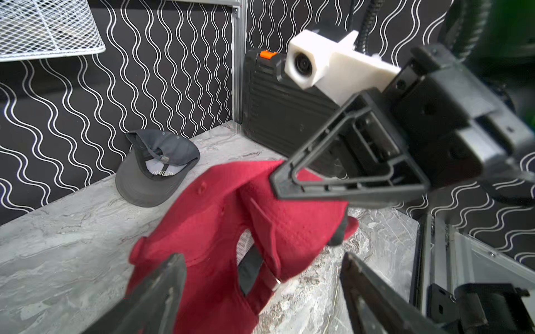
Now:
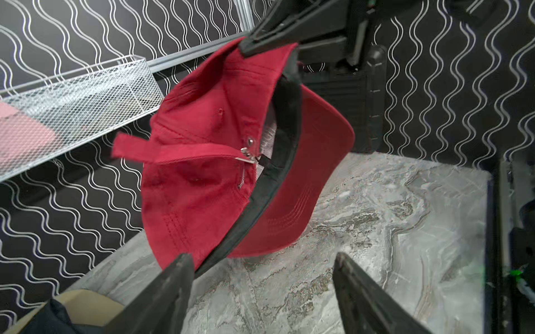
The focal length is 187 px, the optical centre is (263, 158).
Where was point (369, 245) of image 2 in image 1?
[317, 281]
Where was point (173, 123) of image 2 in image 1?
moved
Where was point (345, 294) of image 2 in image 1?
on the gripper
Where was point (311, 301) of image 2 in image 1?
out of view
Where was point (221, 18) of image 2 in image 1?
out of view
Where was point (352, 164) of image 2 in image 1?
hidden
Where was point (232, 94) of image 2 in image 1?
moved
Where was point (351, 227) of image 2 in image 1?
hidden
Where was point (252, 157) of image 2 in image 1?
moved
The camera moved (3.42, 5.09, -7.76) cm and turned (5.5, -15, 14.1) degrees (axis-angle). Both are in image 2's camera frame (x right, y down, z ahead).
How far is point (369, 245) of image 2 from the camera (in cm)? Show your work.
Match in image 1: (317, 281)
Lens distortion: small, but non-square pixels can throw off triangulation
Depth ≈ 37.2 cm
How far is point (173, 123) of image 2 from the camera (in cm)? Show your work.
Match in image 1: it moved, so can't triangulate
Depth ≈ 18.7 cm
